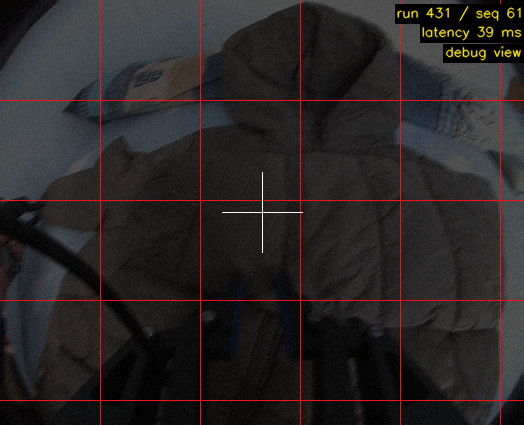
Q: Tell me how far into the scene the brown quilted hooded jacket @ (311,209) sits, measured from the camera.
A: ~0.149 metres
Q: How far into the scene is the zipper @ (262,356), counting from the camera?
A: ~0.107 metres
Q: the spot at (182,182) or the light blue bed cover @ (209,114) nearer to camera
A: the spot at (182,182)
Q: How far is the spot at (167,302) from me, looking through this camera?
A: ~0.131 metres
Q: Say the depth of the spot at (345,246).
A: ~0.126 metres
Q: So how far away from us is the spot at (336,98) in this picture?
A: ~0.264 metres
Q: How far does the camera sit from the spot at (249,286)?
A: ~0.130 metres
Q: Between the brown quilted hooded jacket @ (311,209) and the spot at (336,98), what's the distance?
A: ~0.245 metres
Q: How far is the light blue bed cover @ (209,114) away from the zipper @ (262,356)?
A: ~0.445 metres
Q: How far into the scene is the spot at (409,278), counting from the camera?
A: ~0.107 metres
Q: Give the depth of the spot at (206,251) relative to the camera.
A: ~0.138 metres
